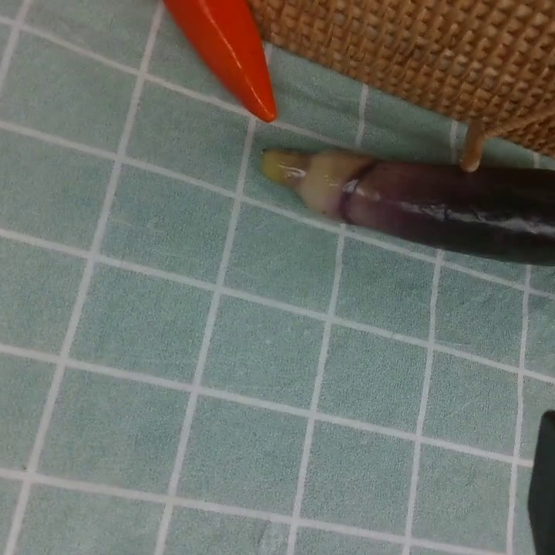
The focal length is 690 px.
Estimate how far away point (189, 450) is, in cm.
26.3
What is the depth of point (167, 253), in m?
0.280
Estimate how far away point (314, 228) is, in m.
0.310
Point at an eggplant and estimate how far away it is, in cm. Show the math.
Location: (512, 214)
Edges: (438, 248), (445, 164)
Size in pixels = √((445 − 438)² + (248 − 164)²) = 84 px
Real size ≈ 3.5 cm
Depth = focal length × real size / size in pixels = 690 × 3.5 / 84 = 28.8 cm
